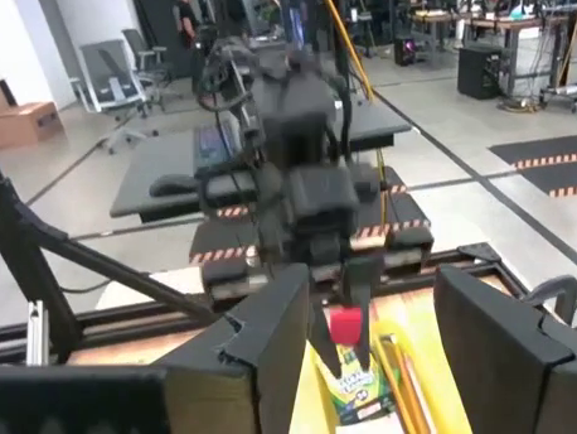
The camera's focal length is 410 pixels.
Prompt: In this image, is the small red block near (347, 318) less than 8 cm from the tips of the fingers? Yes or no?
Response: No

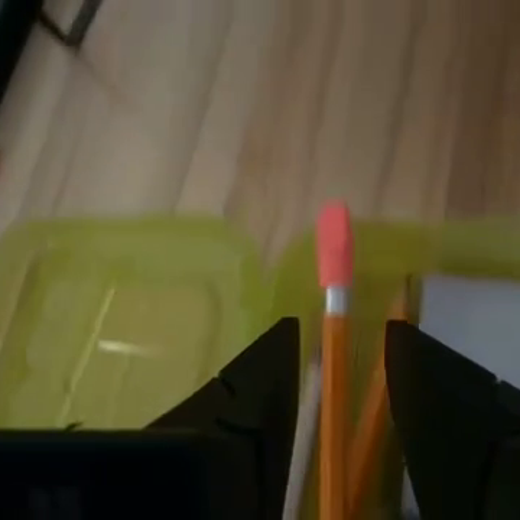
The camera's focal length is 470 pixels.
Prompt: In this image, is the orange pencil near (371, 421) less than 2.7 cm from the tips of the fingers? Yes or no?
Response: No

